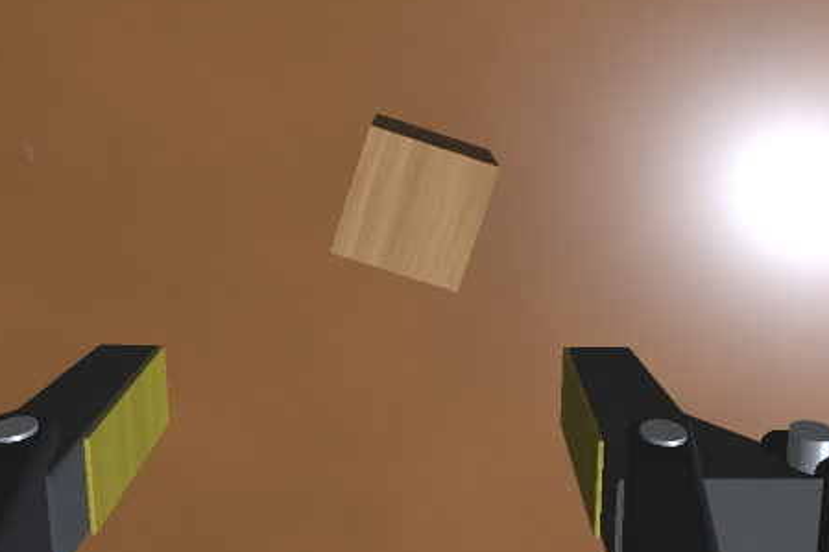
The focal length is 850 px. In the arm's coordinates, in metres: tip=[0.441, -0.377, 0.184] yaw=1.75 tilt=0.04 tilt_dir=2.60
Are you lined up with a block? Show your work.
Block: pixel (416, 202)
Spot straight below the gripper: (386, 233)
Error right in the image ≈ 0.008 m
Error up in the image ≈ 0.008 m
Image right, in the arm's axes = (cos(yaw), sin(yaw)) = (cos(1.75), sin(1.75)) = (-0.178, 0.984)
Image up, in the arm's axes = (-sin(yaw), cos(yaw)) = (-0.984, -0.178)
Move = error right · image right + error up · image up = 0.008 · (-0.178, 0.984) + 0.008 · (-0.984, -0.178) = (-0.009, 0.006) m
Target = tip + move = (0.441, -0.377) + (-0.009, 0.006) = (0.432, -0.371) m
Distance to move = √((-0.009)² + 0.006²) = 0.011 m
Lined up (within 0.02 m)? 0.011 < 0.02, so yes
